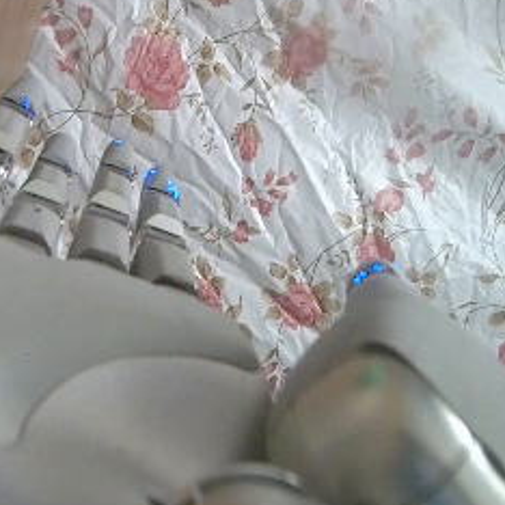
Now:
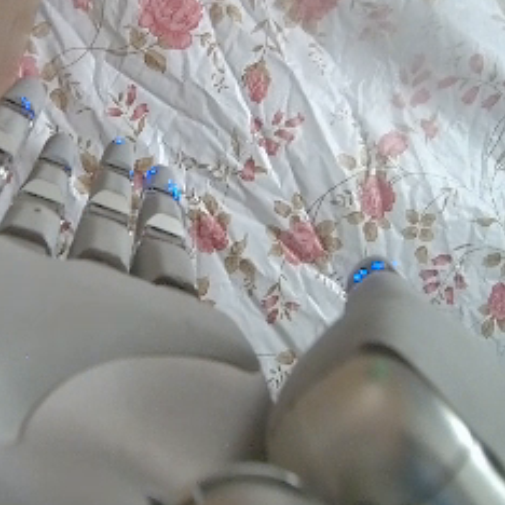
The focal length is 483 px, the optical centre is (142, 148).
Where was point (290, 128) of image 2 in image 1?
[282, 187]
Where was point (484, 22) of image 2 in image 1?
[476, 75]
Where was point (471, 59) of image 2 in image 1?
[465, 112]
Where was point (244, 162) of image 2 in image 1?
[237, 224]
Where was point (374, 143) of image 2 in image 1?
[370, 200]
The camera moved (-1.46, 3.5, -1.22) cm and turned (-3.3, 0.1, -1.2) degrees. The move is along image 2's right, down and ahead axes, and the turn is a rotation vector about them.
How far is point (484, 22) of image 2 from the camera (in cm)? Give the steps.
Same point in image 1: (476, 75)
Lens distortion: small, but non-square pixels can throw off triangulation
Depth ≈ 58.4 cm
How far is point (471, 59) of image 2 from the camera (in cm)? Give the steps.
Same point in image 1: (465, 112)
Lens distortion: small, but non-square pixels can throw off triangulation
Depth ≈ 58.4 cm
